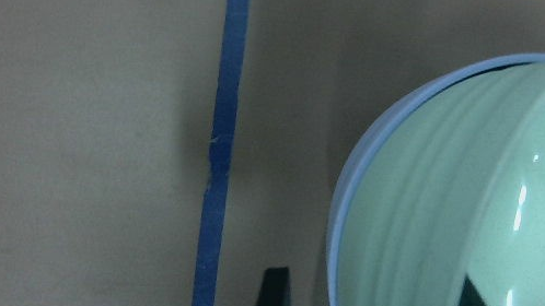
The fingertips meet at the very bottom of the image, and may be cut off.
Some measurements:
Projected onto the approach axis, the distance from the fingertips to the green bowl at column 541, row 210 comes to 0.09 metres.
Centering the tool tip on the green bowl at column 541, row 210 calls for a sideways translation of 0.09 metres to the right.
